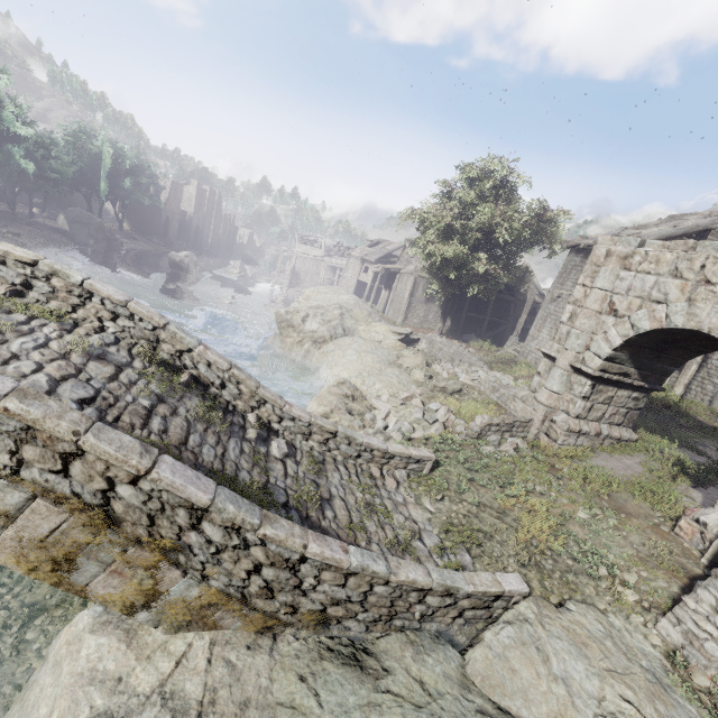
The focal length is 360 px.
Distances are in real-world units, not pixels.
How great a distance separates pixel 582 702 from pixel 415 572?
8.31ft

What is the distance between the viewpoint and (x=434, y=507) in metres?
8.38

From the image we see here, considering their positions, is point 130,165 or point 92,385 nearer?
point 92,385

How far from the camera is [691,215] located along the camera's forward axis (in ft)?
65.1

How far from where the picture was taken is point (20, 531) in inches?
146

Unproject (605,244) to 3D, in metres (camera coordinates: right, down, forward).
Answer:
(7.38, -3.45, 10.76)

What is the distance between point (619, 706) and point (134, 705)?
5.92 meters

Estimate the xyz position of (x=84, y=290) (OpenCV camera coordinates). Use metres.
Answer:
(-4.89, -1.23, 6.39)

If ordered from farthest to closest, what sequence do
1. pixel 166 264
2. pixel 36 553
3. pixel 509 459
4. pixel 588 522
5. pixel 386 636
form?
pixel 166 264, pixel 509 459, pixel 588 522, pixel 386 636, pixel 36 553

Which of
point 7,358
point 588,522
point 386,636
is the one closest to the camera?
point 7,358

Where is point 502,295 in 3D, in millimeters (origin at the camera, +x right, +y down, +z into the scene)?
(13422, -5948, 33688)

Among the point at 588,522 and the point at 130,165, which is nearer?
the point at 588,522

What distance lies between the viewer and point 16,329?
5.30 m

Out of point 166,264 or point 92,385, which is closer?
point 92,385

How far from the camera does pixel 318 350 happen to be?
20484mm

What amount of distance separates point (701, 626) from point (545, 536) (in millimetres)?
2475

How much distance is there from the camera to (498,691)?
4.82 meters

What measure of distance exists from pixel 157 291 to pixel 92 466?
32.8 m

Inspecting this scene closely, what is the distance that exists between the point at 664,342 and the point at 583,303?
2211mm

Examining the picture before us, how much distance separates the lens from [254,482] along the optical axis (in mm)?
5895

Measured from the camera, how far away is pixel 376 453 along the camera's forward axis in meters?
9.01

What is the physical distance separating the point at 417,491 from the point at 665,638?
477 cm

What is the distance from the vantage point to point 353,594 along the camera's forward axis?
5184mm
